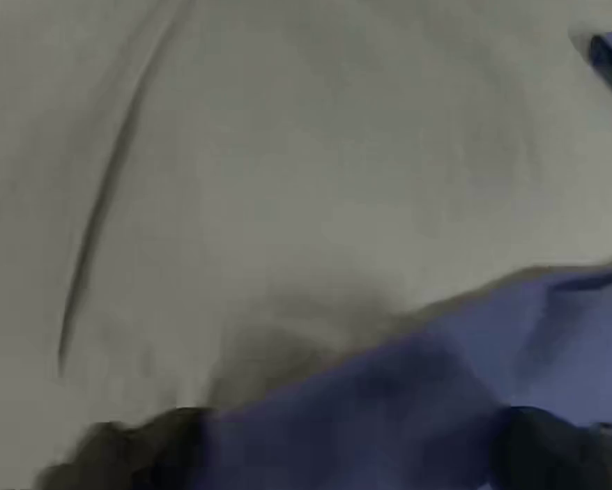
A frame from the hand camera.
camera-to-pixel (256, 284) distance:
11.1cm.
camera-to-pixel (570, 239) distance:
12.8cm.
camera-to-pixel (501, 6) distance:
16.9cm.
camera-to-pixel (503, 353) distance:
11.4cm.
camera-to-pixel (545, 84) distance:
15.3cm.
